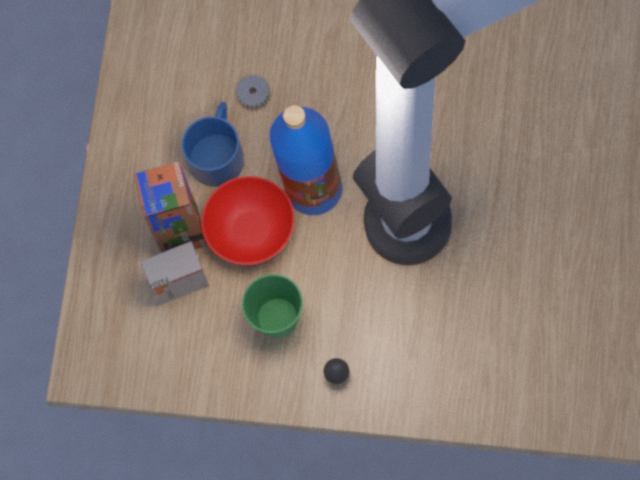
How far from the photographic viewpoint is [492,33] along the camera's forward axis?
12.689 ft

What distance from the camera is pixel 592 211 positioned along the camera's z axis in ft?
12.340

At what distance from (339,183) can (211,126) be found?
0.729 ft

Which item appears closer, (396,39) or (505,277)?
(396,39)

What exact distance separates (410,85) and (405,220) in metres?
0.464

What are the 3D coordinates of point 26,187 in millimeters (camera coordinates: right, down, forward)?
(-563, -101, 4757)

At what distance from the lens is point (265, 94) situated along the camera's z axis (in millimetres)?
3845

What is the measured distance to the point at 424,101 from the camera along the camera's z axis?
3266 mm

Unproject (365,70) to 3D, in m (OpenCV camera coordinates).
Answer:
(0.071, -0.264, 3.867)

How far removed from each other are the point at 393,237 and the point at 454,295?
12.7cm

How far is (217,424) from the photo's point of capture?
457.5 centimetres

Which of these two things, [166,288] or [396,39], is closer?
[396,39]

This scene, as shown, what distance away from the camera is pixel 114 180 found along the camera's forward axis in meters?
3.846

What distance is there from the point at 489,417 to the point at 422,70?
741 millimetres

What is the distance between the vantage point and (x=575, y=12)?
152.22 inches

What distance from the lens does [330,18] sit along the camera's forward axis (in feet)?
12.796

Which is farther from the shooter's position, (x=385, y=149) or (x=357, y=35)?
(x=357, y=35)
